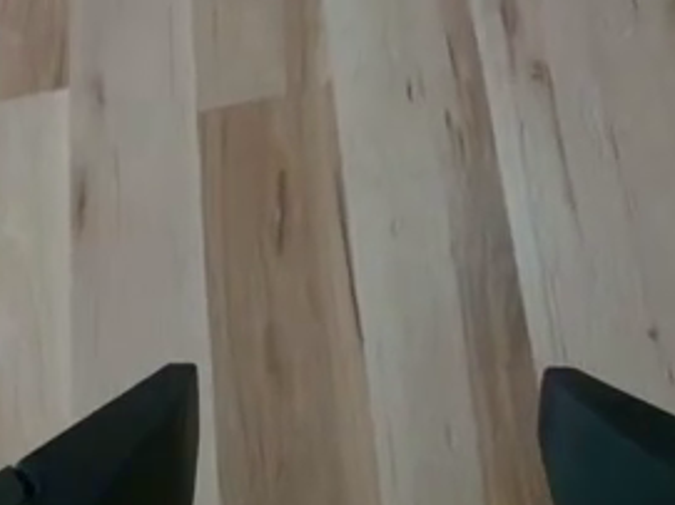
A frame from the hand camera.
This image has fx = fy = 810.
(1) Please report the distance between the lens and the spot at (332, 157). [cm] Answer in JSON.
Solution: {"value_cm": 24.0}
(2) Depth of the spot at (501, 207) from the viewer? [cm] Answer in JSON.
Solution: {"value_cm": 22.6}
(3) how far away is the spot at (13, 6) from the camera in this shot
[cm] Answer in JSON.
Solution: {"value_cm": 28.0}
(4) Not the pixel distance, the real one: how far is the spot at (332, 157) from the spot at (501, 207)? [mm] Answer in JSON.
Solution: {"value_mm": 51}
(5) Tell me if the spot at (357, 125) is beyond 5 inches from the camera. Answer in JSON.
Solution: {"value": true}
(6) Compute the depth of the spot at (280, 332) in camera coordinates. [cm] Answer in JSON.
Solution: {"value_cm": 22.6}
